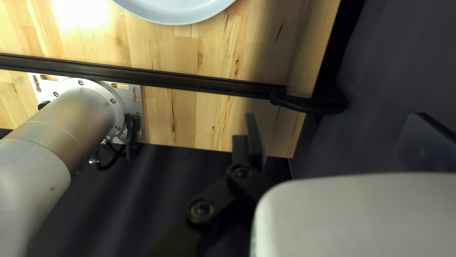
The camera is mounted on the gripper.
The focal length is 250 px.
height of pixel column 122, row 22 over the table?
Its height is 0.0 cm.
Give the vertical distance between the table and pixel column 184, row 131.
Its height is 0.0 cm.
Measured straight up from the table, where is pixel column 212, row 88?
Its height is 2.0 cm.
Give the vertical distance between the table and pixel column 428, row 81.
Its height is 8.7 cm.
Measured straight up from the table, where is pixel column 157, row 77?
It's 1.5 cm up.
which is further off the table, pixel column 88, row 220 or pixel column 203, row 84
It's pixel column 88, row 220.
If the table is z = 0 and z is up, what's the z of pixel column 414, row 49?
Its height is 4.0 cm.
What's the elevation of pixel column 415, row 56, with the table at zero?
It's 4.9 cm up.
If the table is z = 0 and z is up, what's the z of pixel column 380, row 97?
Its height is 2.7 cm.
